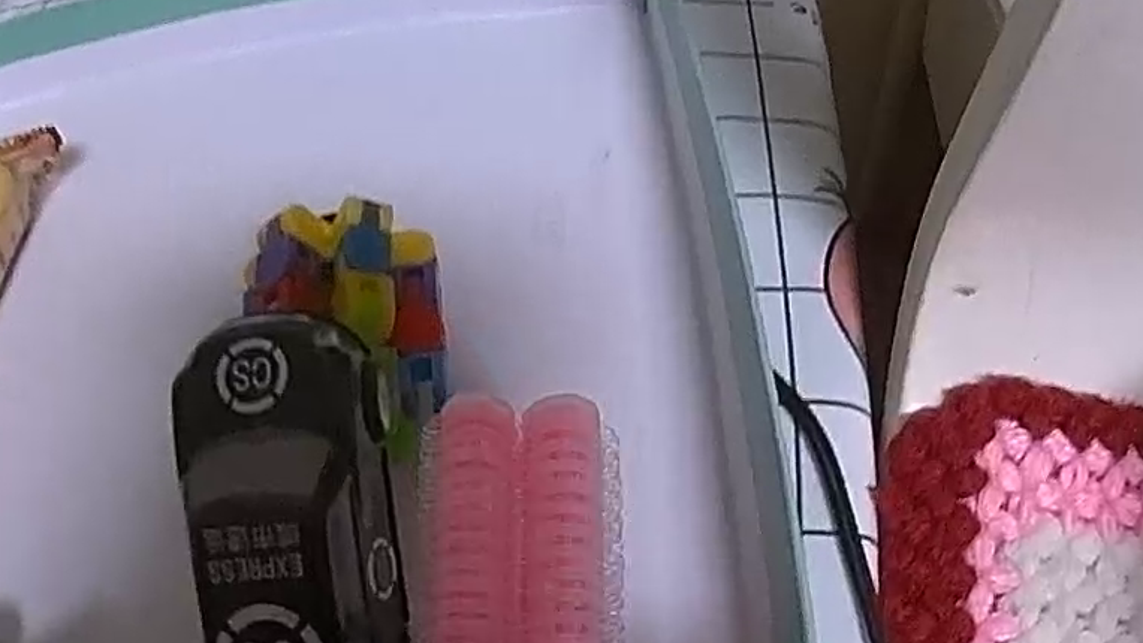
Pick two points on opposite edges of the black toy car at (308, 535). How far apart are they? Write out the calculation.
True span: about 3.2 cm
Edges: (190, 545), (396, 528)
Apparent span = sqrt((396 - 190)^2 + (545 - 528)^2) = 207 px
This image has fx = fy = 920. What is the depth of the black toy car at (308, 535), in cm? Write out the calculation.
Depth = focal length * true span / apparent span = 920 * 3.2 / 207 = 14.2 cm
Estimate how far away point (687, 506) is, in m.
0.168
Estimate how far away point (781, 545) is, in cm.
13.7
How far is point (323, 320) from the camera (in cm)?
14.0
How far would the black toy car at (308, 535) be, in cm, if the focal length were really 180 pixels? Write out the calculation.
Depth = focal length * true span / apparent span = 180 * 3.2 / 207 = 2.8 cm
